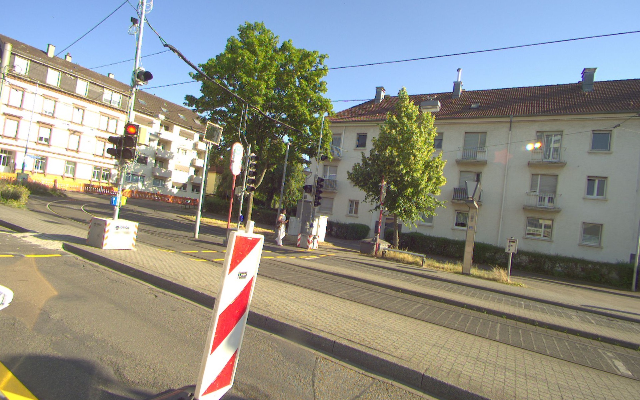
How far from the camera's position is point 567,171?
71.0 feet

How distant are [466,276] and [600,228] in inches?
570

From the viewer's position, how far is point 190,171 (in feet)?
181

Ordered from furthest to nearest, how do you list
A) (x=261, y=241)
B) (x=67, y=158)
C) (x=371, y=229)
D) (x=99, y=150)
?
(x=99, y=150)
(x=67, y=158)
(x=371, y=229)
(x=261, y=241)

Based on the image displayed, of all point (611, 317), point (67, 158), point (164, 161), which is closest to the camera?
point (611, 317)

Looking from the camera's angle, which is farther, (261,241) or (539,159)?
(539,159)

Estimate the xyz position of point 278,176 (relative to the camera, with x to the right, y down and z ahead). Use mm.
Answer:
(-5123, -3733, 38889)

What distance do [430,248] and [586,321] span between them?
44.9 feet

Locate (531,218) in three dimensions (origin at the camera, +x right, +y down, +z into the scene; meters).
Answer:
(14.42, 0.63, 22.54)

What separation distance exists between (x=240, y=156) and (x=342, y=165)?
18313 mm

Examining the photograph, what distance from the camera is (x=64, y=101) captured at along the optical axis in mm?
40108

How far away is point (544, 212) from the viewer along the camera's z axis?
22.1 metres

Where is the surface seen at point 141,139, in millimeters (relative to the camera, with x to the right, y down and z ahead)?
(-4248, -1587, 7765)

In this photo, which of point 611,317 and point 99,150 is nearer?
point 611,317

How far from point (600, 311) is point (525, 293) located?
6.14 ft

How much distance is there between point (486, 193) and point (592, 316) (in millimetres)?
16051

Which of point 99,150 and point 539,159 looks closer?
point 539,159

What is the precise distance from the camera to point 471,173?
24.7 m

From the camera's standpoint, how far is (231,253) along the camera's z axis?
1056cm

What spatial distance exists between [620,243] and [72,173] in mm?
54507

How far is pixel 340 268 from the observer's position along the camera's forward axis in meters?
10.4

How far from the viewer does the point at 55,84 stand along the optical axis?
3936cm

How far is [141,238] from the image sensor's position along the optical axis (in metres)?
11.0
